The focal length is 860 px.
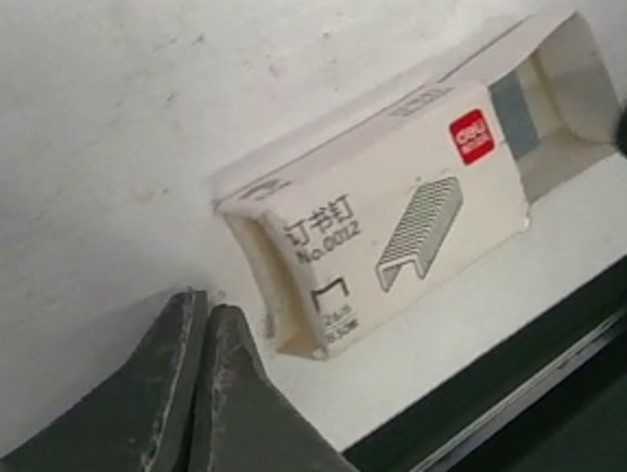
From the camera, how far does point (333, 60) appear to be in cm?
15.9

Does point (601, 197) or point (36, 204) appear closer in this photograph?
point (36, 204)

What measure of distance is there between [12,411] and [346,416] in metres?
0.069

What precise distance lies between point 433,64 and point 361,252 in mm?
47

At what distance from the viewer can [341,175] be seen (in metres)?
0.143

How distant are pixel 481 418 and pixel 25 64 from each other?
0.133m

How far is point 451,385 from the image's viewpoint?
19.3cm

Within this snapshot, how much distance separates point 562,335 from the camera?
0.215m

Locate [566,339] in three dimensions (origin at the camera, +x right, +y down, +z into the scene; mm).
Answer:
(62, 25, 217)

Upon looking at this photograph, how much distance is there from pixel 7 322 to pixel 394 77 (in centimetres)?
8.5

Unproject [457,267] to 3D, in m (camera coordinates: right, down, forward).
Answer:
(0.026, 0.006, 0.159)

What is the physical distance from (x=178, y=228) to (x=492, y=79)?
0.212 feet

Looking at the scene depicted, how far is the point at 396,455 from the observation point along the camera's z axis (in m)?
0.189

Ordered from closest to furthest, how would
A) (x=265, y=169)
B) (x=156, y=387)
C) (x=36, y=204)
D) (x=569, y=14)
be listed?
(x=156, y=387) < (x=36, y=204) < (x=265, y=169) < (x=569, y=14)

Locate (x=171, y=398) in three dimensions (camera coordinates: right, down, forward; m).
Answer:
(-0.016, 0.018, 0.096)

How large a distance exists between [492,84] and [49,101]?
86 millimetres

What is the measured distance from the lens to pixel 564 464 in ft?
0.719

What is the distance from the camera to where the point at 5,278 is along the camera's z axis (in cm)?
13.1

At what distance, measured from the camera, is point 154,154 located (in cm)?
14.2

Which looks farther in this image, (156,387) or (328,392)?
(328,392)

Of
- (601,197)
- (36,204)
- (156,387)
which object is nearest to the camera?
(156,387)

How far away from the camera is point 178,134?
0.472 feet

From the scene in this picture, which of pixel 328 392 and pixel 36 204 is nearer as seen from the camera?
pixel 36 204
